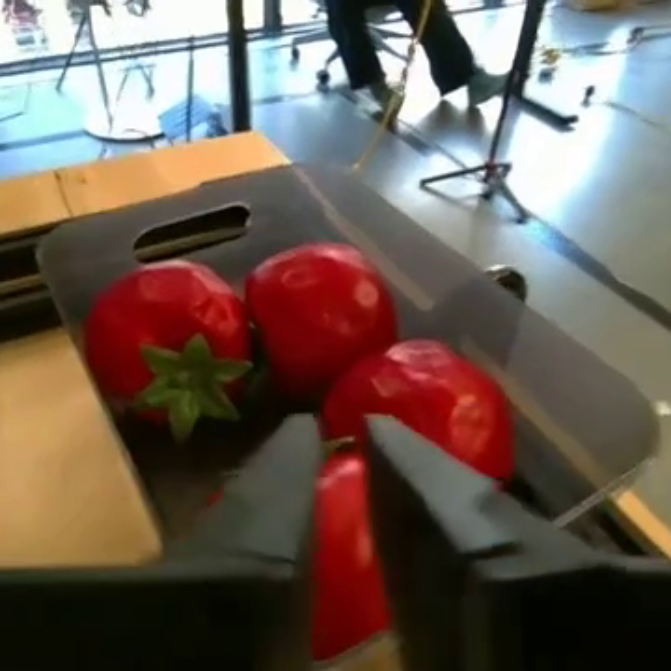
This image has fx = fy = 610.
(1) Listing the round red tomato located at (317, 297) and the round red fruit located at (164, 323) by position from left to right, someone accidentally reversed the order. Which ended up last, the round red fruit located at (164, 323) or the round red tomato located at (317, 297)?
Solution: the round red fruit
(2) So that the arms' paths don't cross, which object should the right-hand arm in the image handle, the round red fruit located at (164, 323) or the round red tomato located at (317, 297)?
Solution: the round red tomato
